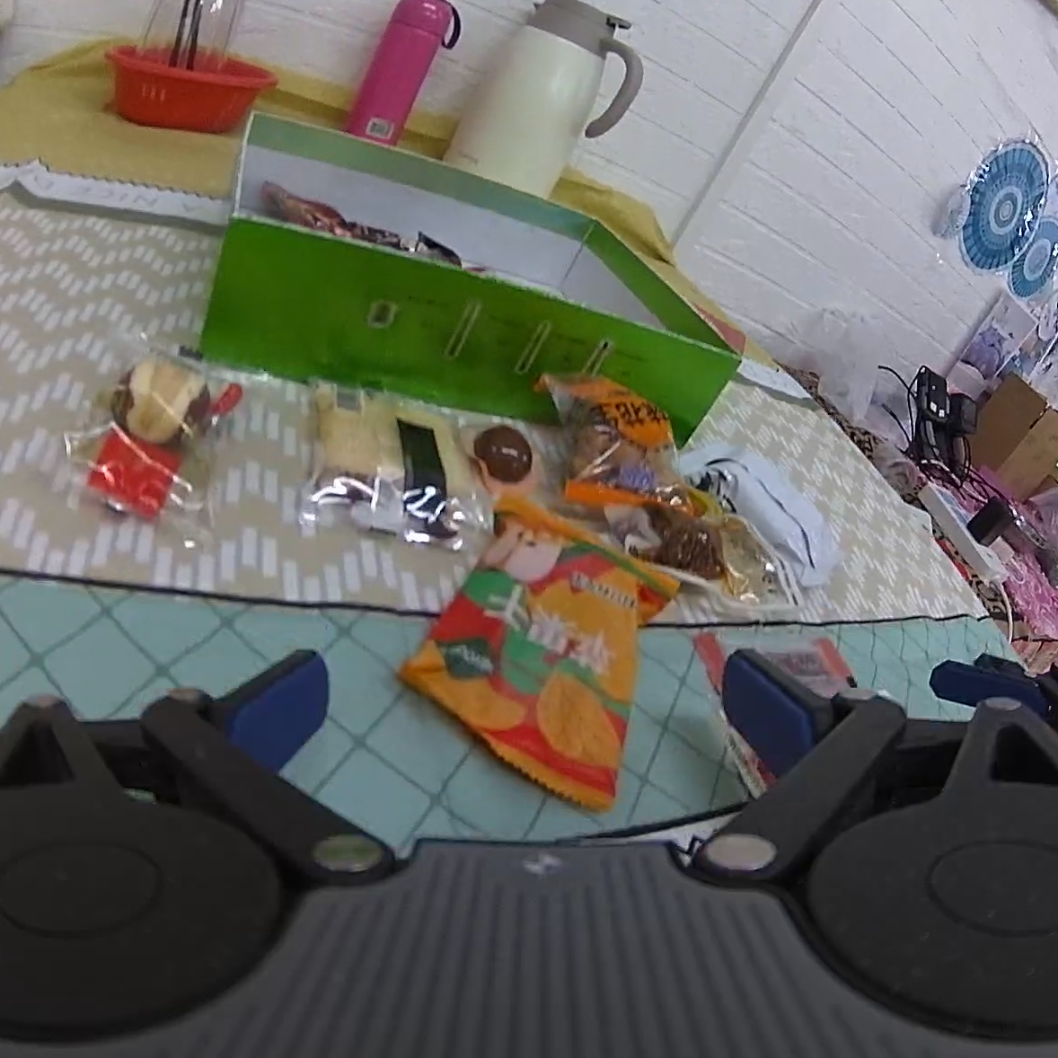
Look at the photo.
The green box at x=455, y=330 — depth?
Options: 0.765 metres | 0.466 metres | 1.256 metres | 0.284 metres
0.284 metres
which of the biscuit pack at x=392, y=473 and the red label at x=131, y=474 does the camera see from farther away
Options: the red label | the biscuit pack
the biscuit pack
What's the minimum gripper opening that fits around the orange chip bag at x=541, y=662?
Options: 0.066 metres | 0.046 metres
0.066 metres
